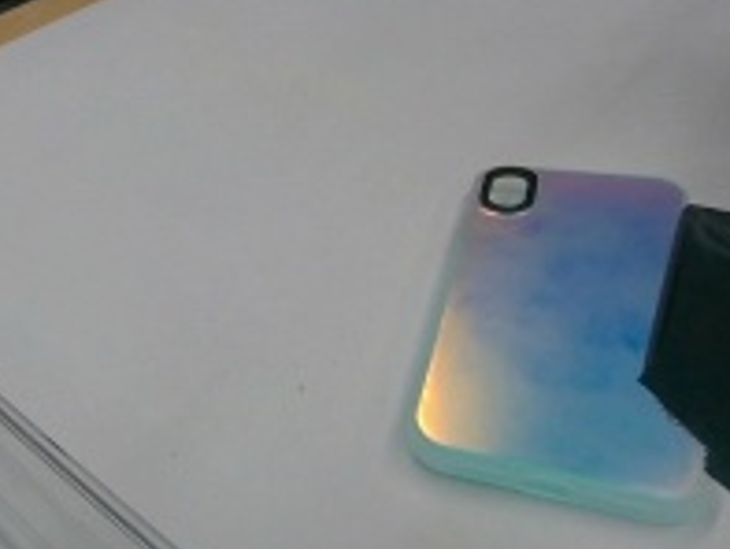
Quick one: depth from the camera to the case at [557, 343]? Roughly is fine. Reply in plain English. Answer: Looks like 262 mm.
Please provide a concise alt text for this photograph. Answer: An iridescent phone case with a pale green edge lies on a white surface beside a dark gripper part.
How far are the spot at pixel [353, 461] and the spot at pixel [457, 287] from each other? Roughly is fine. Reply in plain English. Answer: Around 83 mm.
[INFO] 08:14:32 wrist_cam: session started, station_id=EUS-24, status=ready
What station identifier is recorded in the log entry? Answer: The recorded station identifier is EUS-24.
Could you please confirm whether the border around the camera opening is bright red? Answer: The border around the camera opening is black rather than bright red.
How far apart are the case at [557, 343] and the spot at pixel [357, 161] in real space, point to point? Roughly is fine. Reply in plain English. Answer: roughly 131 mm
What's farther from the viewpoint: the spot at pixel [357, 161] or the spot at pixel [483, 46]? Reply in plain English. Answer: The spot at pixel [483, 46] is farther.
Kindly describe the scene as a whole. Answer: A phone case with a shimmering blue, purple and yellow back rests on a plain white surface, on the right side of the view. A dark object, probably part of the gripper, enters from the right edge and overlaps it. The edge of a clear, transparent object appears in the lower left corner, and a strip of tan material is visible in the upper left.
